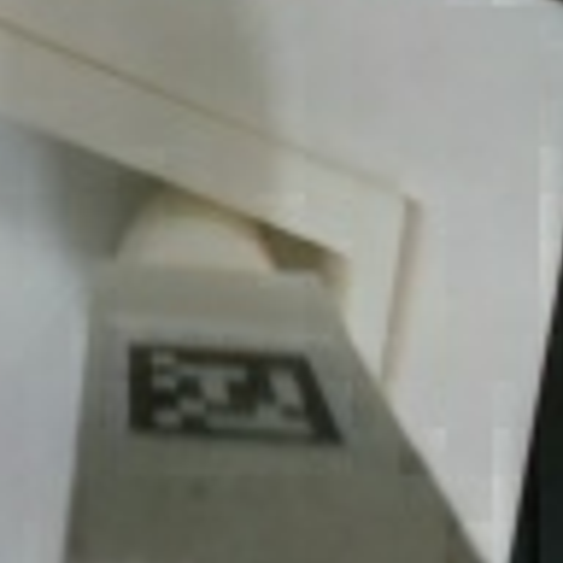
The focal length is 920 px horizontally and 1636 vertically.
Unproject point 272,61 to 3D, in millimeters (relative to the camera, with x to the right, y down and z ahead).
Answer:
(-1, -17, 130)

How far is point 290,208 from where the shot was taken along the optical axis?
13.3 centimetres

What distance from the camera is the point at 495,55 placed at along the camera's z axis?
0.134m

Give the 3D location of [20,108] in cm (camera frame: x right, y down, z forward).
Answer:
(-3.7, -1.4, 12.7)

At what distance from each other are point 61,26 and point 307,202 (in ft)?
0.123

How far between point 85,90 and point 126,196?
1.10 inches

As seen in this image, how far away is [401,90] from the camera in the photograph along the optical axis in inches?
5.23

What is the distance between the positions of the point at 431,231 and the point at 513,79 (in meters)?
0.016

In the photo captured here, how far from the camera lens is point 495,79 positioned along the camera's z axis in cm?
13.4

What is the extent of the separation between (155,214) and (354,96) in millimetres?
32

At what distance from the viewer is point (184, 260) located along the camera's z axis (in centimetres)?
13.6

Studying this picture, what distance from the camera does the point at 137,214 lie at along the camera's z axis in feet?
0.490

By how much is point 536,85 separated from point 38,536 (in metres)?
0.092

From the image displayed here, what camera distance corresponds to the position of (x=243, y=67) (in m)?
0.130

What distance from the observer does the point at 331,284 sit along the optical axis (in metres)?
0.136

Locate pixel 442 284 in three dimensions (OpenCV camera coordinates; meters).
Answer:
(0.023, 0.000, 0.137)

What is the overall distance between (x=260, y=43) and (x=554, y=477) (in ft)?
0.246

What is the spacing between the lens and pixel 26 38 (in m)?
0.126
